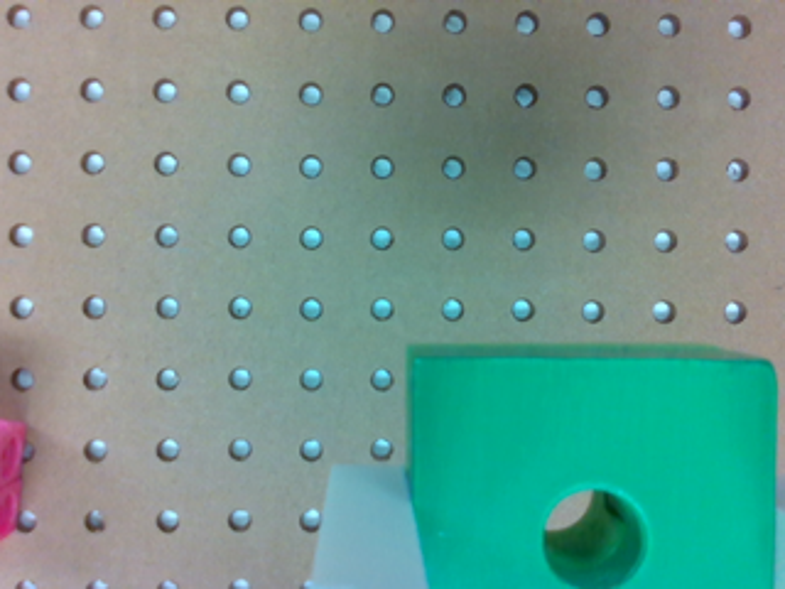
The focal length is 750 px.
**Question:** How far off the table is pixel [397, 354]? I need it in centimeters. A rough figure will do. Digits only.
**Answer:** 0

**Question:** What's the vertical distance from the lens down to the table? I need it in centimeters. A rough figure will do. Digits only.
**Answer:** 26

